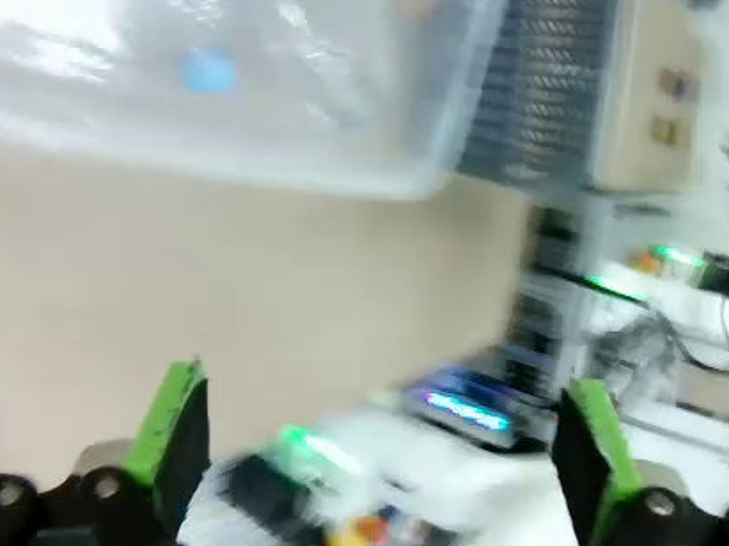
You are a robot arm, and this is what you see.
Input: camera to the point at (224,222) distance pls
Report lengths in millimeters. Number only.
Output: 506
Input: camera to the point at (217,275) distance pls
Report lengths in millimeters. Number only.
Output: 515
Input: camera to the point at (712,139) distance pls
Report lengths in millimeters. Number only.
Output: 2509
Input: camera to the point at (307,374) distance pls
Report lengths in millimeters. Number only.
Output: 640
